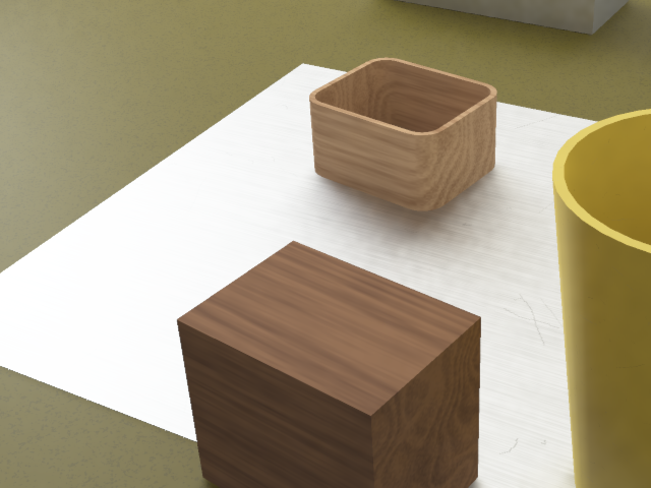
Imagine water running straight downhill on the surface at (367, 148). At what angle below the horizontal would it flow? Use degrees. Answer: Roughly 90°.
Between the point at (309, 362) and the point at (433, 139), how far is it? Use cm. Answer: Roughly 19.1 cm.
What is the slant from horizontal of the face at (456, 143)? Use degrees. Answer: Roughly 90°.
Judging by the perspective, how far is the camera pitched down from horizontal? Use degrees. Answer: Roughly 33°.
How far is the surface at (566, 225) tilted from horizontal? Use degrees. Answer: Roughly 83°.
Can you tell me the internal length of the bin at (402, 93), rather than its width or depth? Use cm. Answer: Roughly 6.8 cm.
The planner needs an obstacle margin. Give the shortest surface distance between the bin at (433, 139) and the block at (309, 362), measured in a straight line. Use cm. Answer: Roughly 12.8 cm.
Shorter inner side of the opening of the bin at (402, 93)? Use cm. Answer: Roughly 5.6 cm.
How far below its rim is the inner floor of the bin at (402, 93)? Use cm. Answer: Roughly 3.5 cm.
